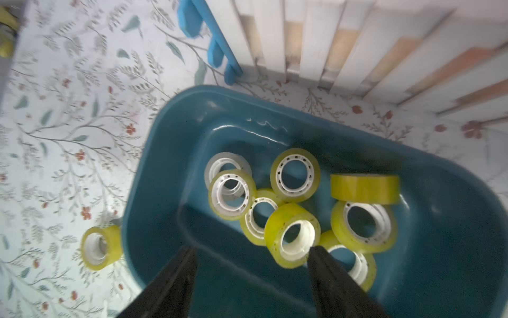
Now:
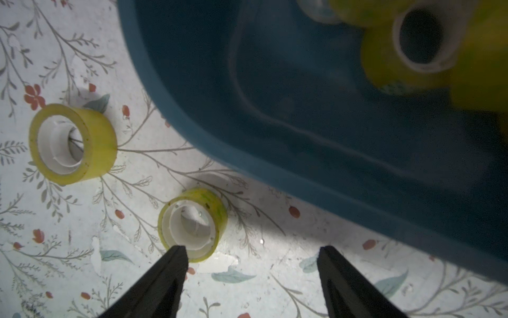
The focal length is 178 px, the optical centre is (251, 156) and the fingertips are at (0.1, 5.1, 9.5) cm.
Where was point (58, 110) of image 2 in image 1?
[97, 230]
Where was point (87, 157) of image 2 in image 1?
[108, 253]
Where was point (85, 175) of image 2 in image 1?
[106, 264]
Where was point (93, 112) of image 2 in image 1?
[114, 226]
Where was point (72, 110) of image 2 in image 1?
[103, 231]
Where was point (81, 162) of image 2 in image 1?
[105, 257]
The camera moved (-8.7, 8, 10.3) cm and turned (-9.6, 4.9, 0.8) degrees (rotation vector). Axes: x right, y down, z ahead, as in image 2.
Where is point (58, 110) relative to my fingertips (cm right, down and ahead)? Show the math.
Same point in image 1: (97, 230)
Lens distortion: small, but non-square pixels can throw off triangulation
Depth by eye ≈ 11.3 cm
Right of the camera ≈ -12.3 cm
Down from the camera ≈ -2.7 cm
Offset = (right, down, depth) - fingertips = (-12.3, -2.7, 11.3) - (0.1, 5.1, 9.5) = (-12.4, -7.8, 1.8) cm
Would the fingertips close on that exact spot? no
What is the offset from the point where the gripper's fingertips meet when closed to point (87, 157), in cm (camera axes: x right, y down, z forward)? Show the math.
Same point in image 1: (108, 253)
Lens distortion: small, but non-square pixels can throw off triangulation
Depth by eye ≈ 11.5 cm
Right of the camera = (x - centre x) × depth / focal length = (87 - 251) × 11.5 / 178 = -10.6 cm
Down from the camera = (y - centre y) × depth / focal length = (157 - 156) × 11.5 / 178 = 0.1 cm
Offset = (right, down, depth) - fingertips = (-10.6, 0.1, 11.5) - (0.1, 5.1, 9.5) = (-10.7, -5.0, 2.0) cm
Would the fingertips close on that exact spot? no
